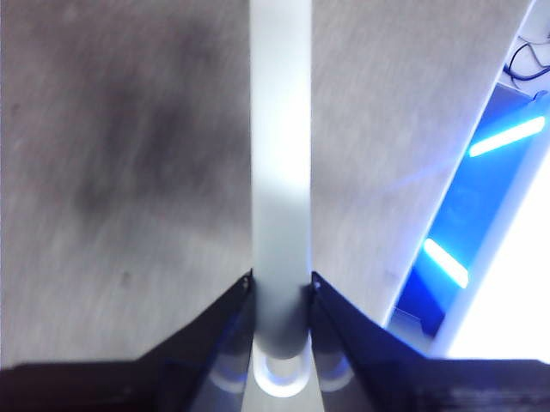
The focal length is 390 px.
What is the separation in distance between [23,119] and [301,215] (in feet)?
0.69

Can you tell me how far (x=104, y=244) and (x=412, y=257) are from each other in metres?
0.18

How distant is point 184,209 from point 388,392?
18.6 cm

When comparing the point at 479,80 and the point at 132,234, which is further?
the point at 132,234

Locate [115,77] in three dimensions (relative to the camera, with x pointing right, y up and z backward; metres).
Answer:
(-0.097, 0.075, -0.228)

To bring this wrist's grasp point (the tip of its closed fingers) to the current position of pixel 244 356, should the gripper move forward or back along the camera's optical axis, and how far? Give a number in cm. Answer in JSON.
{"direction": "back", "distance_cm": 2.0}

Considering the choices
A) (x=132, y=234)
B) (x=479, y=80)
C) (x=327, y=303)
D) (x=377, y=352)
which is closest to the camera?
(x=377, y=352)

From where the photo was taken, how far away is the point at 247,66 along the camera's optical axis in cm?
22.2

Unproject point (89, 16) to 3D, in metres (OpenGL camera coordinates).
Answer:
(-0.111, 0.110, -0.227)

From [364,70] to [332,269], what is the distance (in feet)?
0.37

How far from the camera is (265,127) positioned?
0.11 m

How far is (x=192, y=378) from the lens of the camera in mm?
68

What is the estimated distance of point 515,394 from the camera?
0.172ft

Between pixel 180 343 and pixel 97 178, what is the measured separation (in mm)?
178

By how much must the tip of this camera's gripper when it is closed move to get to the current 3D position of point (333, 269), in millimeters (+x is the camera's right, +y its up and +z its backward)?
(30, -9, -93)

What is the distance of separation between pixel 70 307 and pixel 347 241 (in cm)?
17.3

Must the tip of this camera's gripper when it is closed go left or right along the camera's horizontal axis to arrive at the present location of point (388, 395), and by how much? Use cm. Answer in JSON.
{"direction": "right", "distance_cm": 1.7}

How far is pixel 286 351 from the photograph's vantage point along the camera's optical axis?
0.383ft

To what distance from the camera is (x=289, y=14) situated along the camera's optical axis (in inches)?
4.09

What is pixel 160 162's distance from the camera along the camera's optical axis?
22.9 centimetres

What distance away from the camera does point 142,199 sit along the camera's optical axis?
0.23 m

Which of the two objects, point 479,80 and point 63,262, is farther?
point 63,262

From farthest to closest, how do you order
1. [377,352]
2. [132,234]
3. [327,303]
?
[132,234] → [327,303] → [377,352]

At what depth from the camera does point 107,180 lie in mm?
233

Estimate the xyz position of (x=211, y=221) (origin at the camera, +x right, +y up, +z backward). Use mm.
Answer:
(-41, -9, -230)

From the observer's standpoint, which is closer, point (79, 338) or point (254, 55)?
point (254, 55)

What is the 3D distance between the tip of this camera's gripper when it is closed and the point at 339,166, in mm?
108
